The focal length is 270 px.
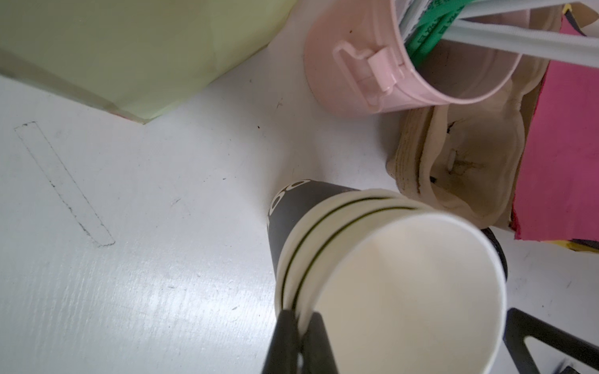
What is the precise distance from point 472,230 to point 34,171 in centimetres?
25.3

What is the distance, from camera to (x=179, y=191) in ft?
0.68

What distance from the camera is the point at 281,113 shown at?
0.22 m

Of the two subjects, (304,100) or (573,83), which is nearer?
(304,100)

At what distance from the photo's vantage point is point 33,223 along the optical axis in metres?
0.18

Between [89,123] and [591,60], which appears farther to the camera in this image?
[89,123]

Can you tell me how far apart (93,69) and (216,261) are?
173mm

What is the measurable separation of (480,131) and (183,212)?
0.868ft

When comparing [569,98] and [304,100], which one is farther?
[569,98]

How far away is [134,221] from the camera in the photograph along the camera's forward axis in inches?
7.86

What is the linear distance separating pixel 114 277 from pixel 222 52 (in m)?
0.17

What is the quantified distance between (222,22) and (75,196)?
0.536ft

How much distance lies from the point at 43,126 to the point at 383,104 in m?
0.22

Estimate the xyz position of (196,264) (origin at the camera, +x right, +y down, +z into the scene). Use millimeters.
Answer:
(-84, 59, 219)

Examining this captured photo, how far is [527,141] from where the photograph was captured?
0.803 feet

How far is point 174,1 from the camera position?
70 mm

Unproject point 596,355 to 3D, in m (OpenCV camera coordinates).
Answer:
(0.165, 0.088, 0.149)

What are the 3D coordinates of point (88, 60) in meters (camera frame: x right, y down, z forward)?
(-0.055, -0.031, 0.069)

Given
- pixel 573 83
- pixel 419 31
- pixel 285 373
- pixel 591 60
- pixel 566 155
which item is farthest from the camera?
pixel 566 155

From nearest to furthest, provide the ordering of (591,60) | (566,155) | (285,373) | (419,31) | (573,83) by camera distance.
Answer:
(285,373) < (591,60) < (419,31) < (573,83) < (566,155)

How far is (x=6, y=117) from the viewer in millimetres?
168

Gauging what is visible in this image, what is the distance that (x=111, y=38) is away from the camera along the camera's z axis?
0.220ft

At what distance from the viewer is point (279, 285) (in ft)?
0.36
